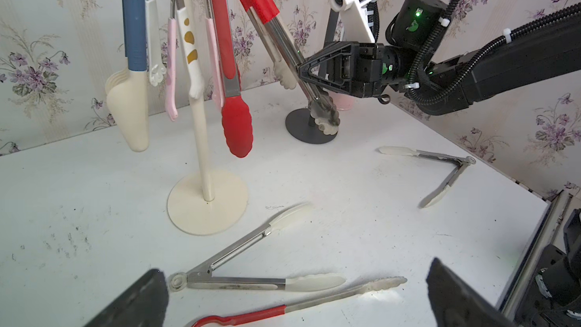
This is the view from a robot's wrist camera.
Which way is the cream post rack at (223, 212) from the fingertips, left or right, and how far?

133 millimetres left.

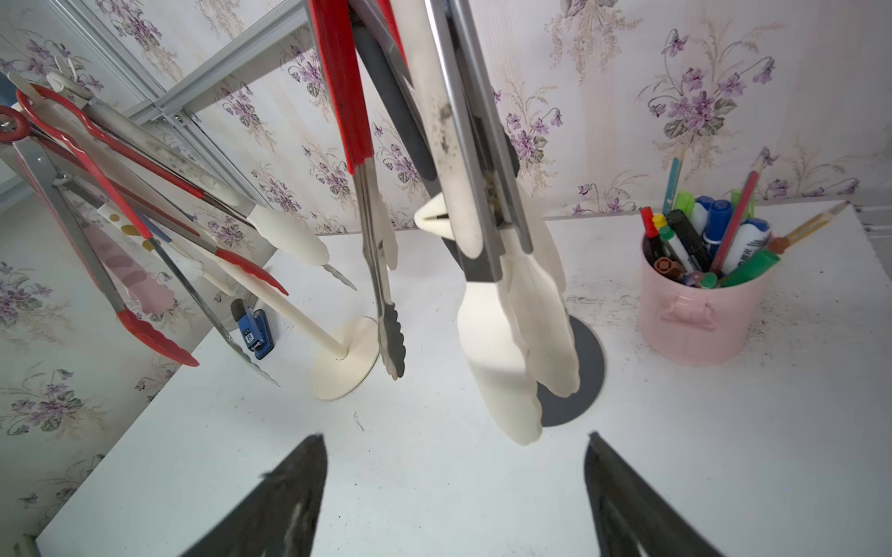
Which way is the dark rack at (591, 356) from the fingertips, left or right, and how far?

160 millimetres right.

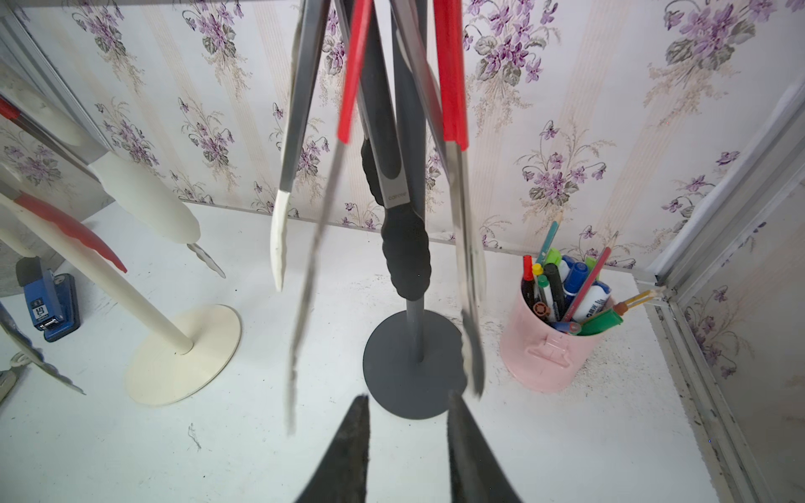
Which way is the pink pen cup at (548, 361) from the fingertips, left or right, and how far?

147 millimetres right.

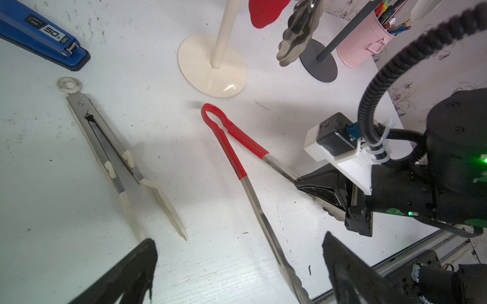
Which way is the blue stapler at (42, 34) from the fingertips, left or right, and how far?

246 millimetres left.

